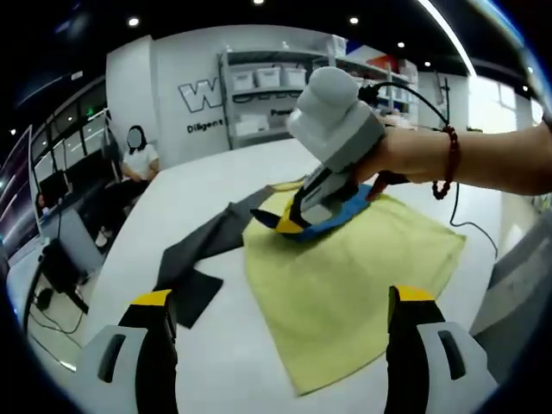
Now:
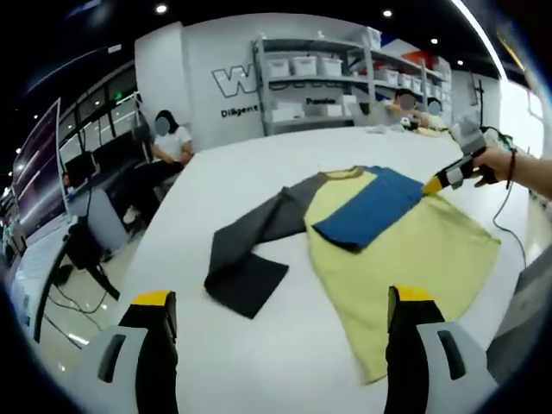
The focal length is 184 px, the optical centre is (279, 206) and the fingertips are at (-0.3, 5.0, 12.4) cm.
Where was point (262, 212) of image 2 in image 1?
[206, 229]
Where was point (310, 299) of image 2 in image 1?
[241, 311]
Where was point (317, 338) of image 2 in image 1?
[246, 347]
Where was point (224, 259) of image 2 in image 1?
[168, 275]
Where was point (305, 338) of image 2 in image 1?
[235, 347]
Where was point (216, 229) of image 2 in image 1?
[166, 247]
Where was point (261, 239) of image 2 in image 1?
[203, 255]
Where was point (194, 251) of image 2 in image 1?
[146, 268]
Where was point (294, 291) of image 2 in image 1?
[228, 303]
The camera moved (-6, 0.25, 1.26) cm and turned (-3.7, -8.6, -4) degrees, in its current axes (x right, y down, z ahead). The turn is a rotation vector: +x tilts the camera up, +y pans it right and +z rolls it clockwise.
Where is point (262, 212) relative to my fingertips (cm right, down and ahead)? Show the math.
Match in image 1: (206, 229)
Lens distortion: too large to triangulate
Depth by eye ≈ 33.5 cm
Right of the camera = (x - centre x) × depth / focal length = (262 - 279) × 33.5 / 184 = -3.1 cm
Down from the camera = (y - centre y) × depth / focal length = (212 - 206) × 33.5 / 184 = 1.1 cm
Offset = (right, down, depth) - fingertips = (-3.1, 1.1, 33.5) - (-0.3, 5.0, 12.4) = (-2.8, -3.9, 21.1) cm
Is that point where the fingertips would close? no
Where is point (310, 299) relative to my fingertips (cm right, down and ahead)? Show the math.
Match in image 1: (241, 311)
Lens distortion: too large to triangulate
Depth by eye ≈ 19.1 cm
Right of the camera ≈ 3.6 cm
Down from the camera ≈ 10.8 cm
Offset = (right, down, depth) - fingertips = (3.6, 10.8, 19.1) - (-0.3, 5.0, 12.4) = (3.9, 5.8, 6.7) cm
Is that point where the fingertips would close? no
